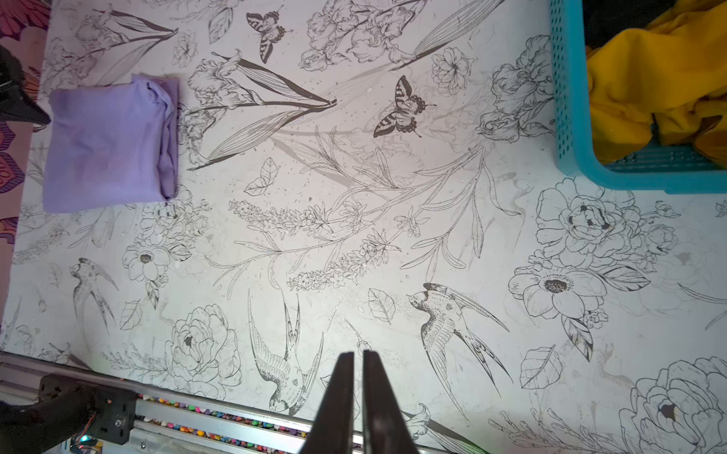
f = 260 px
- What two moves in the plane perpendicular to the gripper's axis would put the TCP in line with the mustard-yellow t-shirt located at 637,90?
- right by 269 millimeters and up by 84 millimeters
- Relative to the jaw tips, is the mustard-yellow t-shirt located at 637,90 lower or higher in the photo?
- higher
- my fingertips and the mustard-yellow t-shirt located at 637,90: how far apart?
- 353 millimeters
